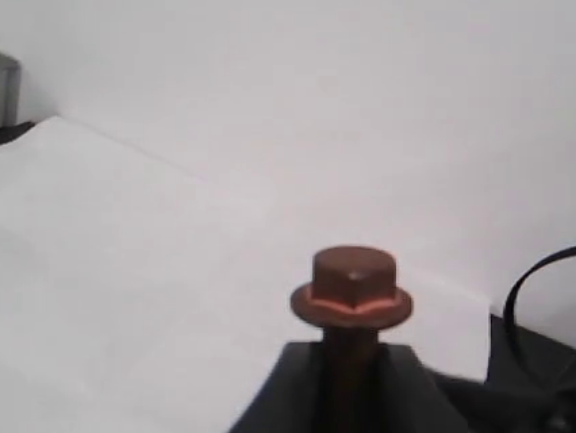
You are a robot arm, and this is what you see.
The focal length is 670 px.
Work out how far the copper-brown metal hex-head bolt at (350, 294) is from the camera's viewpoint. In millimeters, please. 105 millimeters
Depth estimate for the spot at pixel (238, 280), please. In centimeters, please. 63.2 centimeters
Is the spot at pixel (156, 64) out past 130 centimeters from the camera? no
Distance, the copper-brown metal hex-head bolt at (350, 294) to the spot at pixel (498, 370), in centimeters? 54.8 centimeters
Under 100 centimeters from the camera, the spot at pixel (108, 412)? yes
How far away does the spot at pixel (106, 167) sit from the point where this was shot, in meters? 0.733 meters
